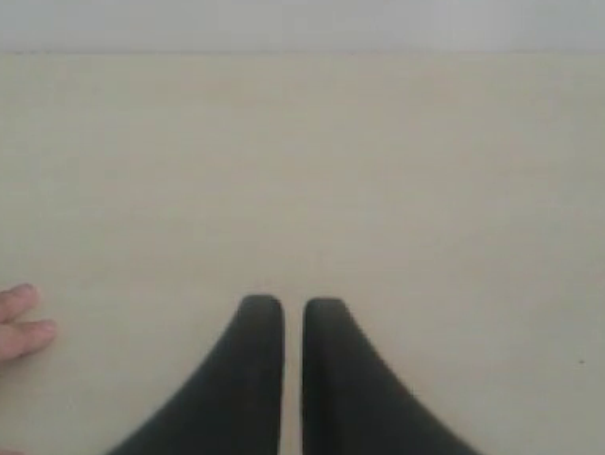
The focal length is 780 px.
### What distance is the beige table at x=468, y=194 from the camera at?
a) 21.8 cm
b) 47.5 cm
b

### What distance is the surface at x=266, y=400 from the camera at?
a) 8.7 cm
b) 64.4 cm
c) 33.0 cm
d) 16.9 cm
a

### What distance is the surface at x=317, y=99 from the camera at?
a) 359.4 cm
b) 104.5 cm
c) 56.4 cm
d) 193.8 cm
c

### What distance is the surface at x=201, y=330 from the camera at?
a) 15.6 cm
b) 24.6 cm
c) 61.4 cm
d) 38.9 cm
d

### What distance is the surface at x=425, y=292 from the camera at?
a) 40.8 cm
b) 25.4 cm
a

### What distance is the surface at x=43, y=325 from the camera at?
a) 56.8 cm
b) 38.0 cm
b

